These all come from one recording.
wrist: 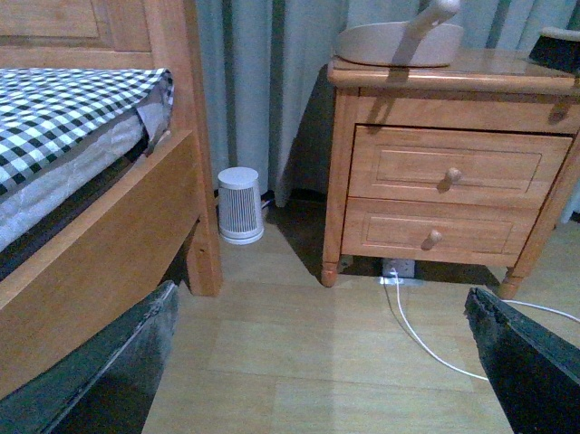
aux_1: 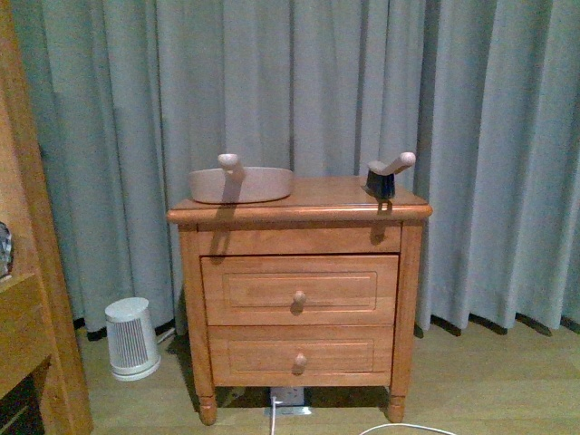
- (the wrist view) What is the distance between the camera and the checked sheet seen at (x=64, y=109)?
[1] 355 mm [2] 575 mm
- 1
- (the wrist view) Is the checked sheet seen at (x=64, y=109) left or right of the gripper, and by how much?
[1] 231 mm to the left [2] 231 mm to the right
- 1
